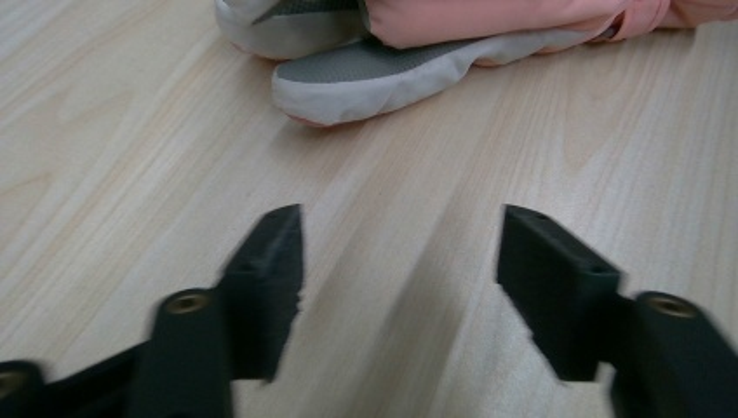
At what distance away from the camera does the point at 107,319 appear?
11.7 cm

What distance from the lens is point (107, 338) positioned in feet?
0.376

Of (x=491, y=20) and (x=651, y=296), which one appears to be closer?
(x=651, y=296)

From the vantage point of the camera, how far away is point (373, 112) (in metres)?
0.140

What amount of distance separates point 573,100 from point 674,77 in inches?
2.02

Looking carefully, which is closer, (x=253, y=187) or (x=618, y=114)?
(x=253, y=187)

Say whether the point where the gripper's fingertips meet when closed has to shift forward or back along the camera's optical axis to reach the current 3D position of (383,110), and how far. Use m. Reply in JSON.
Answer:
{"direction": "forward", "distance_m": 0.030}

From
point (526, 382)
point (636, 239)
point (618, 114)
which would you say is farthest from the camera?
point (618, 114)

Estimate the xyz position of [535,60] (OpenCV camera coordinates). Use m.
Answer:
(0.073, -0.066, 0.166)

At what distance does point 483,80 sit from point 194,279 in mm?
136

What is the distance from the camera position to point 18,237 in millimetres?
125

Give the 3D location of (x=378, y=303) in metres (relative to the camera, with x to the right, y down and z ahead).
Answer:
(0.003, 0.031, 0.122)

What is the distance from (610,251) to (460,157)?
0.204 feet

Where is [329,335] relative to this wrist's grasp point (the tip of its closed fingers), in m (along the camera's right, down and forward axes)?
(-0.022, 0.032, 0.004)

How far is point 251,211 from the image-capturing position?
13.3 cm

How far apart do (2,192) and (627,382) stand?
0.616ft

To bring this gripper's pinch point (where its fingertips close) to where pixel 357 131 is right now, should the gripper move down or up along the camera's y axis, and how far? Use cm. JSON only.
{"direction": "up", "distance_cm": 3.8}

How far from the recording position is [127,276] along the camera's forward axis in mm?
122

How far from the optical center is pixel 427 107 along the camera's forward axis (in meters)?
0.154

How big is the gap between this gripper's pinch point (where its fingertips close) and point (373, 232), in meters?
0.020

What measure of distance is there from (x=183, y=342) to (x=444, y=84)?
0.435 ft

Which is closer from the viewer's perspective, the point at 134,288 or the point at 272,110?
the point at 134,288

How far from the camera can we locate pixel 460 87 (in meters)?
0.158

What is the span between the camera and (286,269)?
0.260ft

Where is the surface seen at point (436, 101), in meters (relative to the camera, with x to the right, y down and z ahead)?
(0.027, -0.044, 0.155)

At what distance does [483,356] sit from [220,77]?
0.144 m

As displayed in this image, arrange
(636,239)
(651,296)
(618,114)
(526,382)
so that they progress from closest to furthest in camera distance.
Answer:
(651,296) < (526,382) < (636,239) < (618,114)
